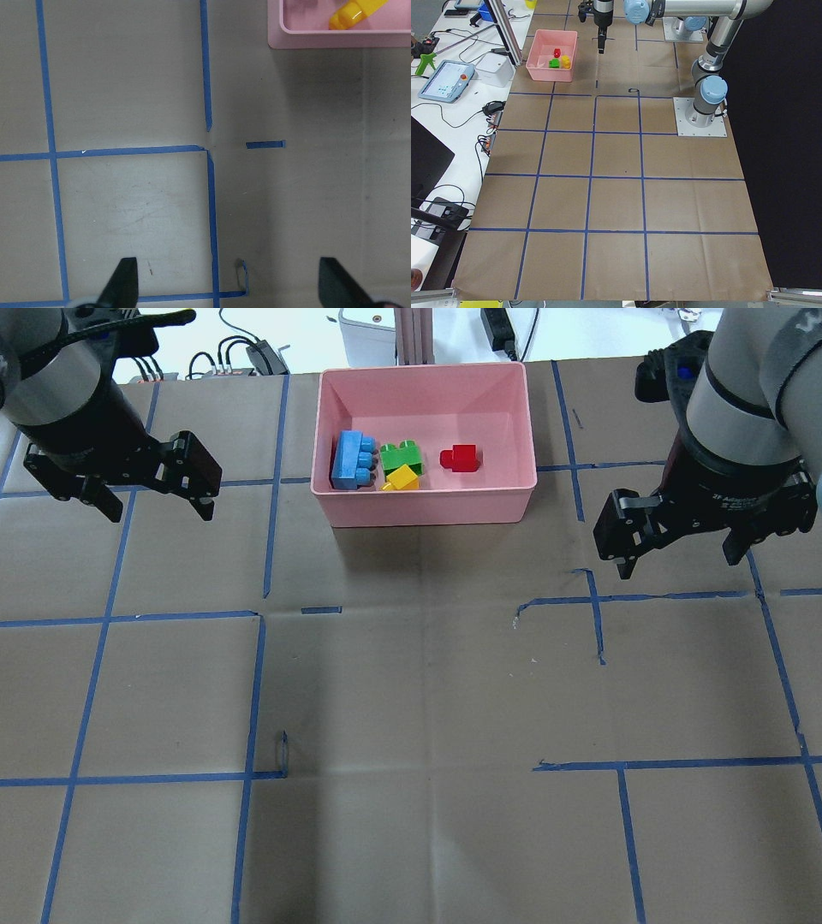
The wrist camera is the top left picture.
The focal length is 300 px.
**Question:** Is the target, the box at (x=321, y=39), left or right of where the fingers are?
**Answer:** right

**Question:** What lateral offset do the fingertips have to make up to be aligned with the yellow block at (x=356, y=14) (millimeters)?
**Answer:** 184 mm right

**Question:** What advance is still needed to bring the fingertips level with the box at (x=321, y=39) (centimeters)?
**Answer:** 26.2 cm

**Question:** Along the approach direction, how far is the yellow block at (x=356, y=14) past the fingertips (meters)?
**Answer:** 0.262 m

